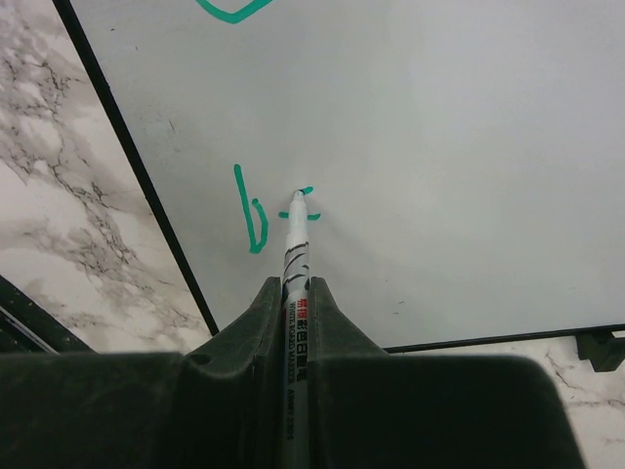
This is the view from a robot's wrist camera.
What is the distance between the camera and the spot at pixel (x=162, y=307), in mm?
about 291 mm

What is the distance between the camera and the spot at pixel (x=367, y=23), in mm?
about 142 mm

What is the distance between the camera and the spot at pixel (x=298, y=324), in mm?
about 116 mm

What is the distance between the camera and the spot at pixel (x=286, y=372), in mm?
about 102 mm

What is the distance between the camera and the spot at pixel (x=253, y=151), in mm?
about 171 mm

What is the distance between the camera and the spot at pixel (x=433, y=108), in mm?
about 160 mm

